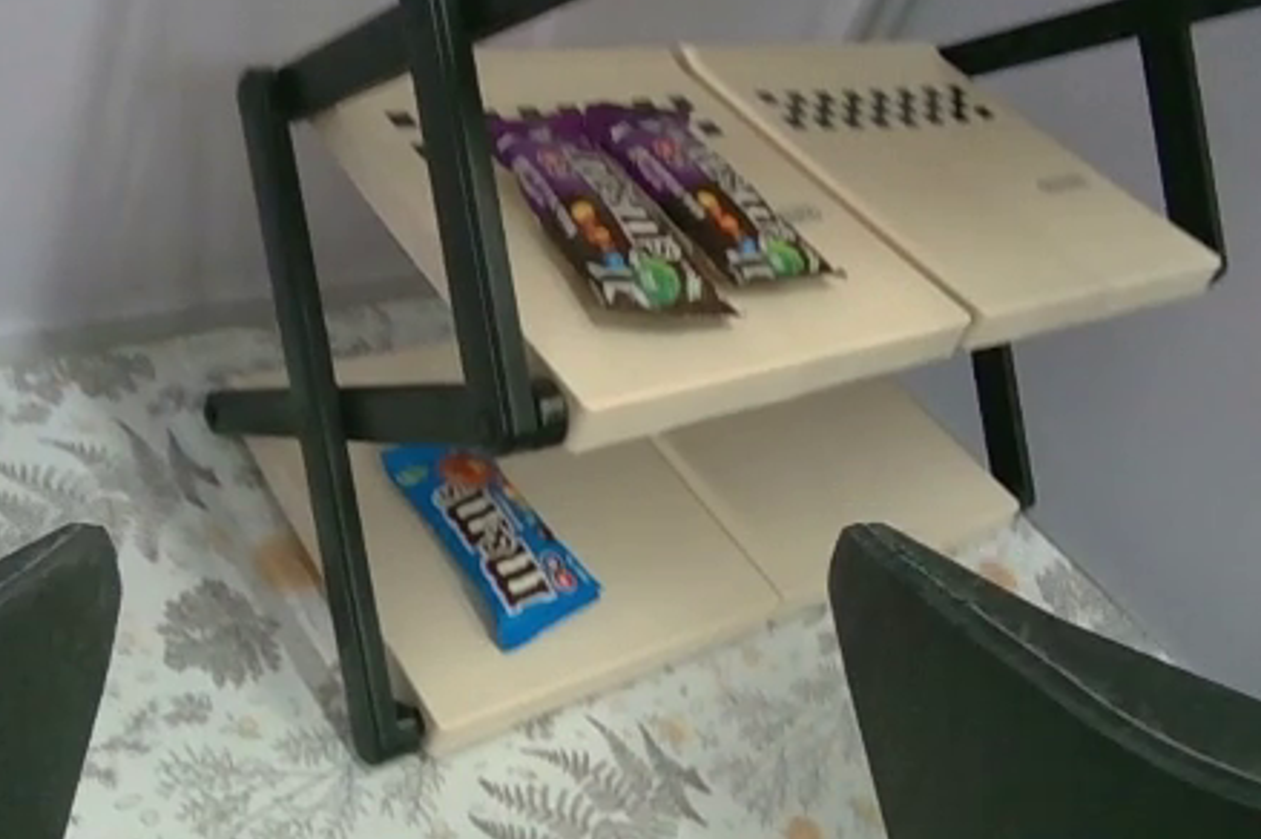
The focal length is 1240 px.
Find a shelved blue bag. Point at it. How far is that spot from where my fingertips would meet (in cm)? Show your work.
Where the fingertips would meet: pixel (479, 537), depth ~ 14.9 cm
Shelved blue bag: pixel (529, 581), depth ~ 61.7 cm
Forward = object depth - fingertip depth = 61.7 - 14.9 = 46.8 cm
Right of the fingertips ~ 1.8 cm
Down from the fingertips ~ 8.1 cm
Distance = sqrt(forward**2 + right**2 + down**2) = sqrt(46.8**2 + 1.8**2 + 8.1**2) = 47.5 cm
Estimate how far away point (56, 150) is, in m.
0.648
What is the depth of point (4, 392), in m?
0.672
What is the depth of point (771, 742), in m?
0.645
